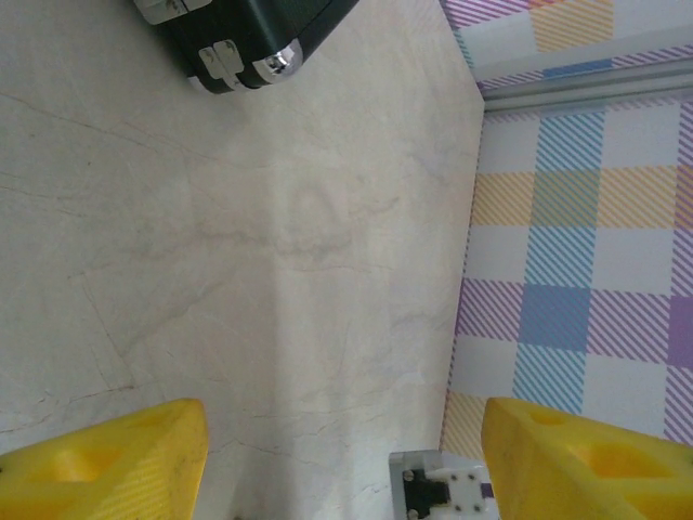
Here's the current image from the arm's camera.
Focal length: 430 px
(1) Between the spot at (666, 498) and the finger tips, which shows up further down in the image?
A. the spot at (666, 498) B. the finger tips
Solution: A
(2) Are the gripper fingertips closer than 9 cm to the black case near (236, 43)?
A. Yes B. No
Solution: B
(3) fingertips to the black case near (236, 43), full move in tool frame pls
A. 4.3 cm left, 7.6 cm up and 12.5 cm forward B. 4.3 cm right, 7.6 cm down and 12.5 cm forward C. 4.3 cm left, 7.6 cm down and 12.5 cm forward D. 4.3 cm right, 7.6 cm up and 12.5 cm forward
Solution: A
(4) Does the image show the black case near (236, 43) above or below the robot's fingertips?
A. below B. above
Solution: B
